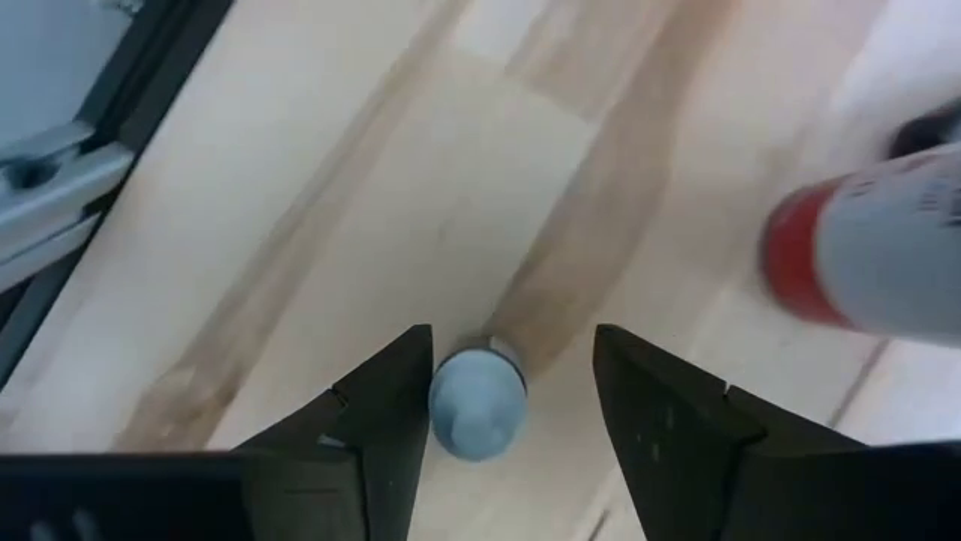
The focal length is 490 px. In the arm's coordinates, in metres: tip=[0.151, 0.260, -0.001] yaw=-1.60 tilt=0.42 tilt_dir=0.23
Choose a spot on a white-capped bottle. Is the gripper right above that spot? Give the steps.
White-capped bottle: at (478, 404)
Going straight down, the gripper lands at: (525, 349)
Gap right in the picture ≈ -0.007 m
Gap up in the picture ≈ -0.006 m
Picture right, in the arm's axes = (cos(yaw), sin(yaw)) = (cos(-1.60), sin(-1.60)) = (-0.029, -1.000)
Picture up, in the arm's axes = (-sin(yaw), cos(yaw)) = (1.000, -0.029)
Move = gap right × picture right + gap up × picture up = -0.007 × (-0.029, -1.000) + (-0.006) × (1.000, -0.029) = (-0.006, 0.007) m
New position = tip + move = (0.151, 0.260) + (-0.006, 0.007) = (0.145, 0.267) m
Length of the move = √((-0.006)² + 0.007²) = 0.009 m
Lined up (within 0.02 m)? 0.009 < 0.02, so yes
